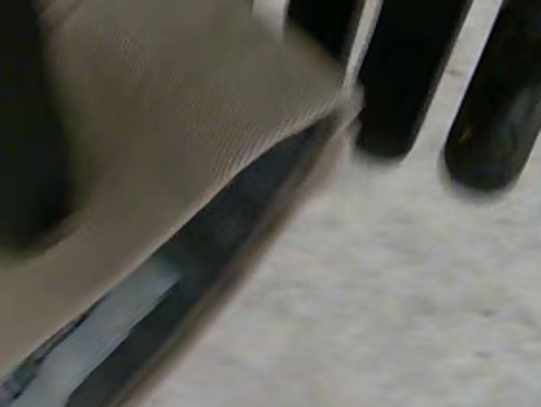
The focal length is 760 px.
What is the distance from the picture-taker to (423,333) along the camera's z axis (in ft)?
1.68

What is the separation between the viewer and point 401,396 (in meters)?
0.52

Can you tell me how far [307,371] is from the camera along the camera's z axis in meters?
0.52

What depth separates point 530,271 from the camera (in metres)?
0.50

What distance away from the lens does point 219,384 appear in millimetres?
534

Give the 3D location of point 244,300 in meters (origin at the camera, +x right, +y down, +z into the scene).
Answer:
(-0.019, 0.068, 0.531)

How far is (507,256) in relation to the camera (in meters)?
0.50

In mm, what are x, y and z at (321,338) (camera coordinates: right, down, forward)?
(35, 93, 523)

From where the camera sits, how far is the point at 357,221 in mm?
519

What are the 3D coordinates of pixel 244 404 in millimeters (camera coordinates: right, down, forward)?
(-19, 141, 531)

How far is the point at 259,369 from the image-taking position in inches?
20.85

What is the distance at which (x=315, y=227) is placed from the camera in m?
0.52
